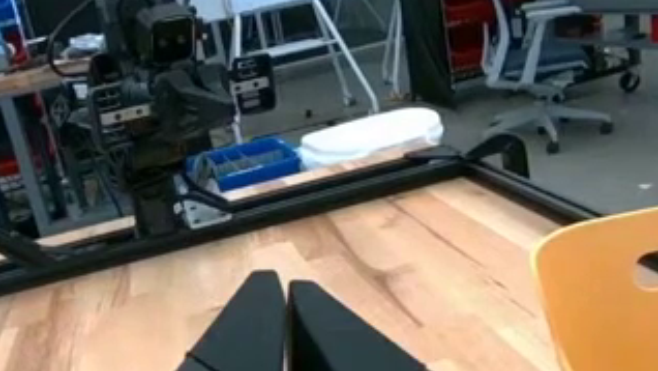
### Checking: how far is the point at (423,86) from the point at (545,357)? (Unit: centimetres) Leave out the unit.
421

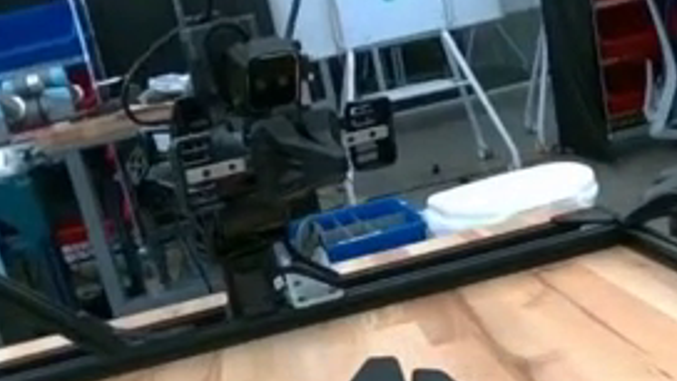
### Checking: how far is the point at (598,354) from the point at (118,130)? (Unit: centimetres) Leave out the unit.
198

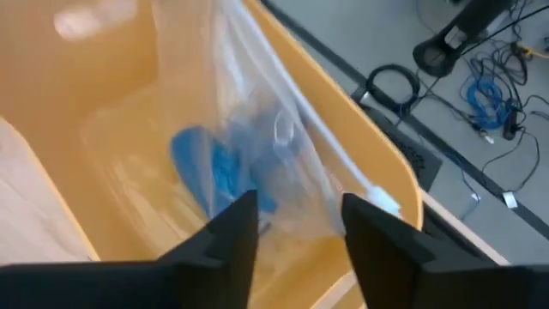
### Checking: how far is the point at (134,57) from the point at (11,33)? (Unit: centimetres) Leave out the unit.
9

